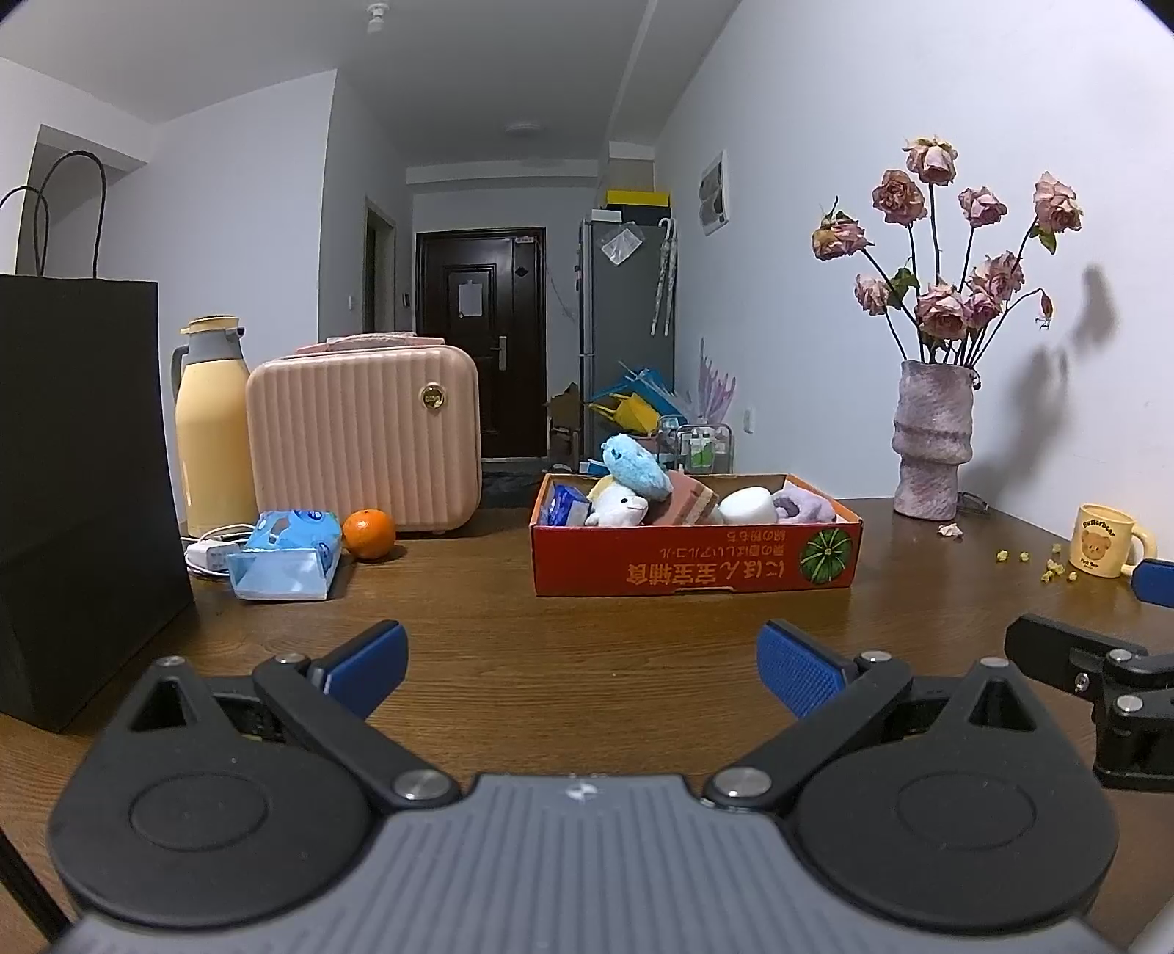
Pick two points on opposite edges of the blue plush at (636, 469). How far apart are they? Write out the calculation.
Physical span: about 8.8 cm
Endpoints: (604, 443), (669, 496)
Apparent span = sqrt((669 - 604)^2 + (496 - 443)^2) = 84 px
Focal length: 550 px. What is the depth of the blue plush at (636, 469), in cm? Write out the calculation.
Depth = focal length * physical span / apparent span = 550 * 8.8 / 84 = 57.6 cm
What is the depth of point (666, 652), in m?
0.415
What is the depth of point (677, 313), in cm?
312.5
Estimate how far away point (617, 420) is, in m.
2.971
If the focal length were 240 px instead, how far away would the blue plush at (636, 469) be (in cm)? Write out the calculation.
Depth = focal length * physical span / apparent span = 240 * 8.8 / 84 = 25.1 cm
